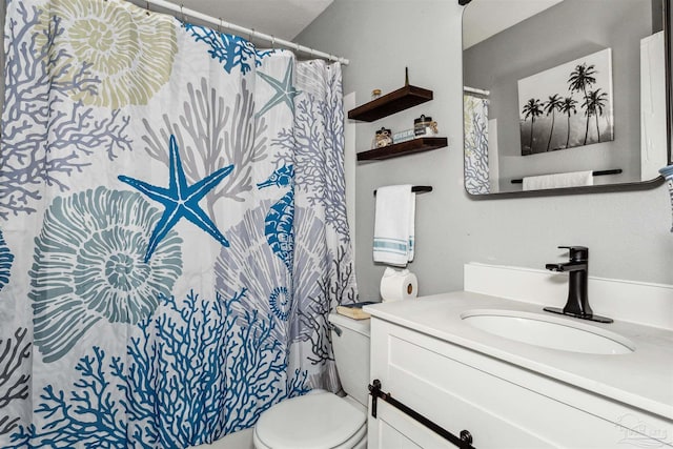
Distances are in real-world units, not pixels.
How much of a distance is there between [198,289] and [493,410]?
1.31 meters

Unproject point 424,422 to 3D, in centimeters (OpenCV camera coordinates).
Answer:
(23, 52, 93)

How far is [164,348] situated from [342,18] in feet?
6.78

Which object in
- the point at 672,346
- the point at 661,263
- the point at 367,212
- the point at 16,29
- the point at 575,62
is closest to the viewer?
the point at 672,346

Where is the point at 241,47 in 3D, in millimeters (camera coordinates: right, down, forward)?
(-470, -872, 1738)

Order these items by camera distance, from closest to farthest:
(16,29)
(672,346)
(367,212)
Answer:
1. (672,346)
2. (16,29)
3. (367,212)

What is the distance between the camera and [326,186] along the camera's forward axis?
2.00m

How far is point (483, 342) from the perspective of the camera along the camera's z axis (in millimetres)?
795

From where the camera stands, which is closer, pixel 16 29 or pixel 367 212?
pixel 16 29

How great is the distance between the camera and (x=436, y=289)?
1.56 metres

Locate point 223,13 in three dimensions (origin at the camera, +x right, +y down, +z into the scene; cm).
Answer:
(-74, -138, 230)

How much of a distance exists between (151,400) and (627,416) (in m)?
1.67

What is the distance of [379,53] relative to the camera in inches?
74.7

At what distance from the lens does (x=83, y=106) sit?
1414 mm

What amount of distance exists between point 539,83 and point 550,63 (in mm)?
64

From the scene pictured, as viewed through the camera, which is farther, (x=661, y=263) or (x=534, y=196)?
(x=534, y=196)

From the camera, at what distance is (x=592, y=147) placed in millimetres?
1056

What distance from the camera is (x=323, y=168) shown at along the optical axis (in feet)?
6.52

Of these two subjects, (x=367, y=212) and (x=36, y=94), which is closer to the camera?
(x=36, y=94)

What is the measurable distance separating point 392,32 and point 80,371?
209 cm

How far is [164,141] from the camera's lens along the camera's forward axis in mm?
1575

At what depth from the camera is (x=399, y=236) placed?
5.45 feet

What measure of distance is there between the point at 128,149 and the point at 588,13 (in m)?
1.74
